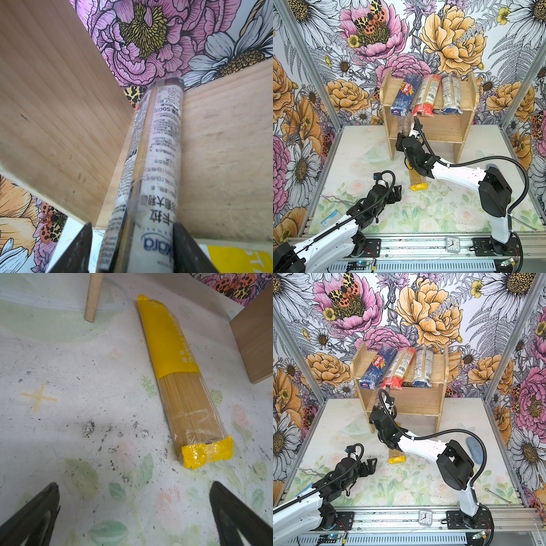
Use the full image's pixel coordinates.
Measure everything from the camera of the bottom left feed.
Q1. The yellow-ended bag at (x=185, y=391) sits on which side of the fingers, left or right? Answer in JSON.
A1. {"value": "right"}

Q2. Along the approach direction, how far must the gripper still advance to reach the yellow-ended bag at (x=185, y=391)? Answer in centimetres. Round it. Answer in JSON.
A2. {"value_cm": 14}

